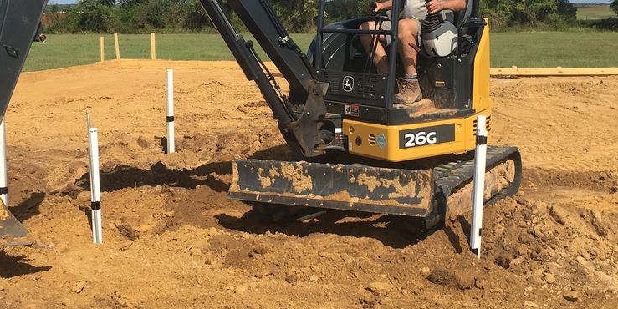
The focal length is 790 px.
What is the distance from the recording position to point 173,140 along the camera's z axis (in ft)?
36.1

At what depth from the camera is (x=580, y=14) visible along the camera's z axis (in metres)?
73.5

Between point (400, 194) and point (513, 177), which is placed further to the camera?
point (513, 177)

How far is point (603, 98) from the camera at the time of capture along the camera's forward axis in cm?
1597

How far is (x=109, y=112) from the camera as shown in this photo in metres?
14.2

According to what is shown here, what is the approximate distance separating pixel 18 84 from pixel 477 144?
47.6 ft

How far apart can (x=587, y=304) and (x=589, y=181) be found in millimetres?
4331

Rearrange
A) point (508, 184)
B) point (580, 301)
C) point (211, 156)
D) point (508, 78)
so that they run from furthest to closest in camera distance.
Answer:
1. point (508, 78)
2. point (211, 156)
3. point (508, 184)
4. point (580, 301)

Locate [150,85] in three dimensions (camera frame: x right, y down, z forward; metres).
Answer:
(-3.53, -1.54, 17.48)

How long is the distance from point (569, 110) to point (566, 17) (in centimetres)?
5253

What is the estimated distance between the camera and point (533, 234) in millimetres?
6942

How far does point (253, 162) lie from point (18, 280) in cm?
221

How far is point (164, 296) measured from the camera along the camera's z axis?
5708 mm

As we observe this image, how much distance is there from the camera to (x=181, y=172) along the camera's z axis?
30.9 ft

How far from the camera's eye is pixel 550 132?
12668 mm

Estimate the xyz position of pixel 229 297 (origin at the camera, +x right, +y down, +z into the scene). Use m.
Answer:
(-0.57, 1.03, 5.69)

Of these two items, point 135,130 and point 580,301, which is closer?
point 580,301

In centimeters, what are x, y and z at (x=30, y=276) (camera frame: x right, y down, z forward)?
(-208, 91, 591)

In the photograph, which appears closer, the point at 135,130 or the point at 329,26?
the point at 329,26

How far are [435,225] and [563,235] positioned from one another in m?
1.14

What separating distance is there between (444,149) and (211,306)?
9.01ft

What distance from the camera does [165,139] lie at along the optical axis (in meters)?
11.7

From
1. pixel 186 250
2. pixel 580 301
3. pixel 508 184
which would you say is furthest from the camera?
pixel 508 184
